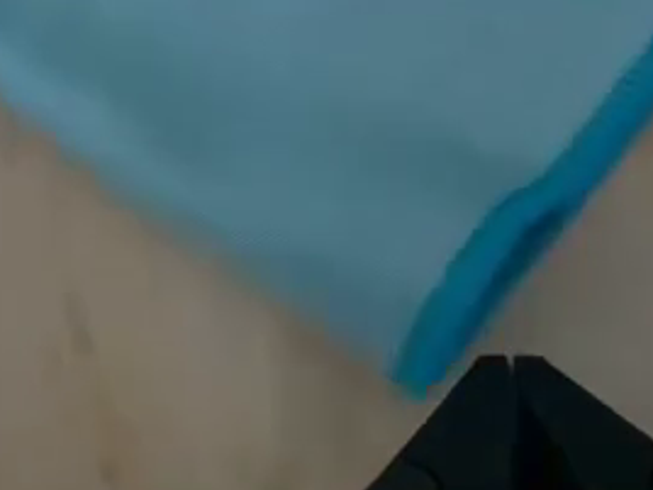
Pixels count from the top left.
* **camera range to the spot at x=642, y=132:** 128 millimetres
* **depth at the spot at x=54, y=76:** 140 millimetres
* **distance from camera to the spot at x=186, y=469:** 128 millimetres
